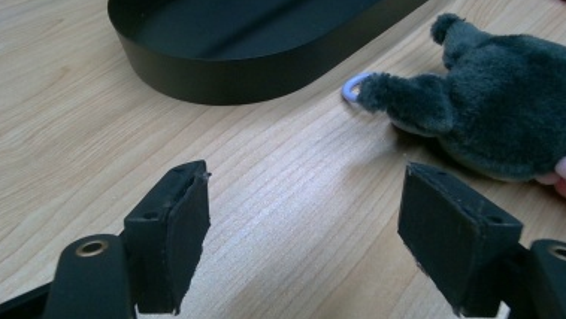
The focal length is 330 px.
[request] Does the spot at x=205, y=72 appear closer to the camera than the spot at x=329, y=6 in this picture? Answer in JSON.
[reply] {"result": true}
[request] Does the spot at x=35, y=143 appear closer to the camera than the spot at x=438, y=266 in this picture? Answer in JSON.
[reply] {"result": false}
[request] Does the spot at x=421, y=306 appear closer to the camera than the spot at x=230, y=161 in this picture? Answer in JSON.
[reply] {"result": true}
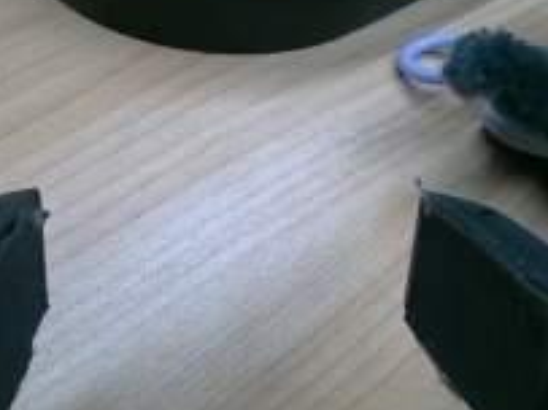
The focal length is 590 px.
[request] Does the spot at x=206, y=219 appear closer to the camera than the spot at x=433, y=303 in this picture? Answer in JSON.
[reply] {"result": false}
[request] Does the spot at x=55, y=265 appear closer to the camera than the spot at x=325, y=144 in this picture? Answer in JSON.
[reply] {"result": true}
